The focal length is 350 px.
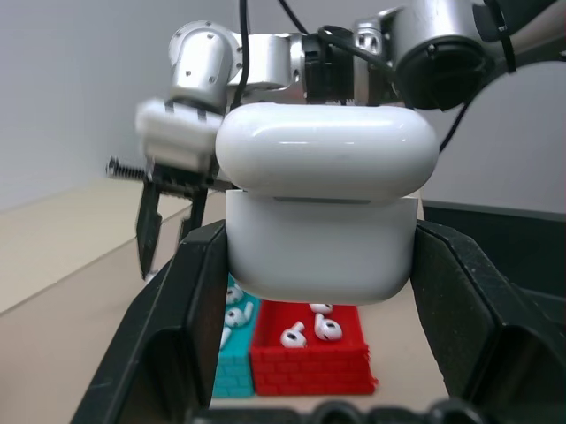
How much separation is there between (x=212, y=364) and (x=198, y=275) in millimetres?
21

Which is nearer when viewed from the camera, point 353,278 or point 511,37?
point 353,278

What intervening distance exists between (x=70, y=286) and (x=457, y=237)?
414 mm

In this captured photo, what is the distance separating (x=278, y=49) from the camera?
0.902 feet

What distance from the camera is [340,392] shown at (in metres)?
0.22

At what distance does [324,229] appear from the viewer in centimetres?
8.6

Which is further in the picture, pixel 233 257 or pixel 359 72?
pixel 359 72

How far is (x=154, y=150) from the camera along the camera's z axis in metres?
0.24

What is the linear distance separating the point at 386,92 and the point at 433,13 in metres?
0.06

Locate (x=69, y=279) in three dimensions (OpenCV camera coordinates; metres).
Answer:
(-0.246, 0.077, 0.396)

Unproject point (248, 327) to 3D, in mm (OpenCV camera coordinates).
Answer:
(-27, 89, 271)

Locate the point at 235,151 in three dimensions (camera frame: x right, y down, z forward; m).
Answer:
(-0.010, -0.013, 0.076)

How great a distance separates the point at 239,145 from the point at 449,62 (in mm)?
228

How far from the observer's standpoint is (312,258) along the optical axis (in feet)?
0.29

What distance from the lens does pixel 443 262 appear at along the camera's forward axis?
0.08m

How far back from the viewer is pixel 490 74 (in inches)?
10.01

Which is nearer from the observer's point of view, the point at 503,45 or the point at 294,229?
the point at 294,229

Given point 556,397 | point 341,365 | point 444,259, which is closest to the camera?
point 556,397

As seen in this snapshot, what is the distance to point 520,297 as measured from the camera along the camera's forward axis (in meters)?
0.06

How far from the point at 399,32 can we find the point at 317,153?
0.757 ft

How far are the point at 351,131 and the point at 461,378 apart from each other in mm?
54

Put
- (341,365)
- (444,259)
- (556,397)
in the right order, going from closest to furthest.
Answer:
(556,397) → (444,259) → (341,365)

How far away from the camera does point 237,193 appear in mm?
88
